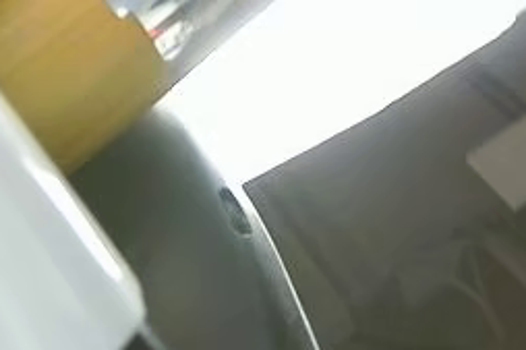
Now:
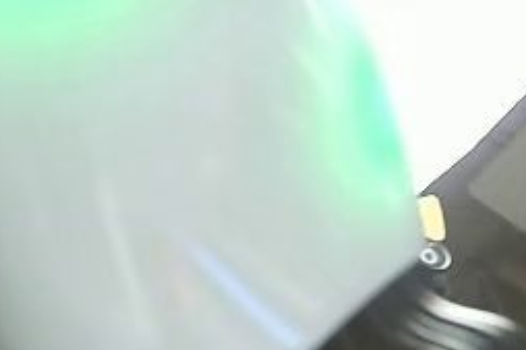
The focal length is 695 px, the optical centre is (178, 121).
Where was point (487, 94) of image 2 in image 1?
[407, 56]
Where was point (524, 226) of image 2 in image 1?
[514, 205]
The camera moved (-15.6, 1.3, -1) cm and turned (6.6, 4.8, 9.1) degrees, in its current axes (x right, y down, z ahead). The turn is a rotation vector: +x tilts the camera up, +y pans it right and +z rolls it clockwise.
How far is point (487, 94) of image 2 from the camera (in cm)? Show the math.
In image 1: (407, 56)
Lens distortion: too large to triangulate
Depth by eye ≈ 69.5 cm
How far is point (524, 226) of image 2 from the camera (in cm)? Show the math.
In image 1: (514, 205)
Lens distortion: too large to triangulate
Depth by eye ≈ 180.6 cm
